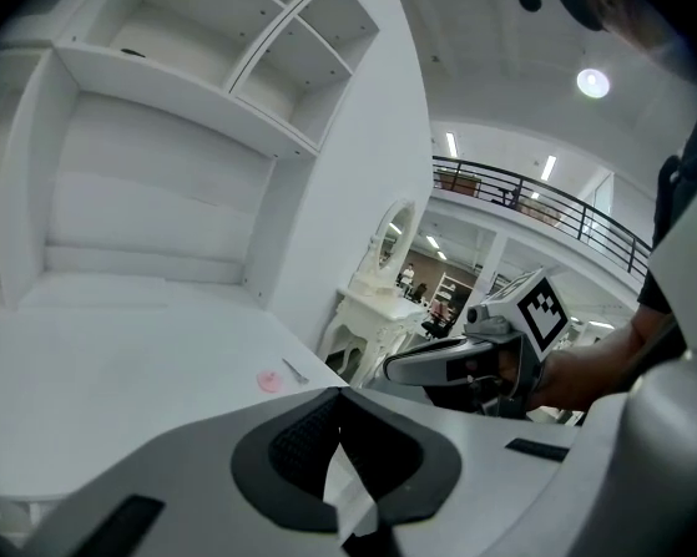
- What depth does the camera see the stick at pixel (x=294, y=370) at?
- Roughly 371 mm from the viewpoint.
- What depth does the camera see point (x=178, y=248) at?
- Roughly 482 mm from the viewpoint.
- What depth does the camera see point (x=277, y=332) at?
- Roughly 489 mm from the viewpoint.
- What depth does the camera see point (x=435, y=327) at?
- Roughly 3561 mm from the viewpoint.
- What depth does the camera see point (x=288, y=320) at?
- Roughly 1035 mm from the viewpoint.
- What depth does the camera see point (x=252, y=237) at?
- Roughly 673 mm from the viewpoint.
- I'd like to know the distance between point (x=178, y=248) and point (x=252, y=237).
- My estimate is 268 mm.
